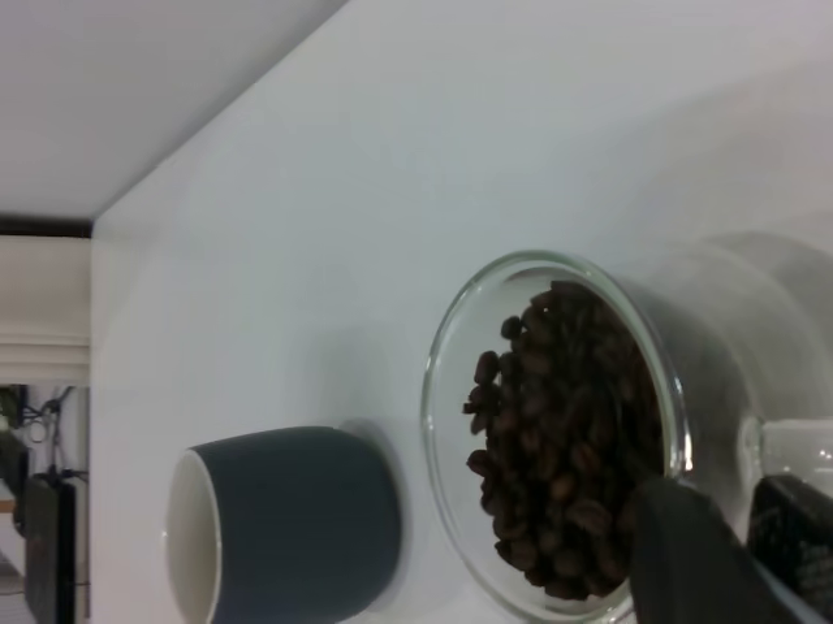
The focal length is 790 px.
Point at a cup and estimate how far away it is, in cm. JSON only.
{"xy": [284, 527], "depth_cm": 33.5}
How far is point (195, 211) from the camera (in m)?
0.629
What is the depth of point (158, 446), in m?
0.701
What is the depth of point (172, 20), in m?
0.458
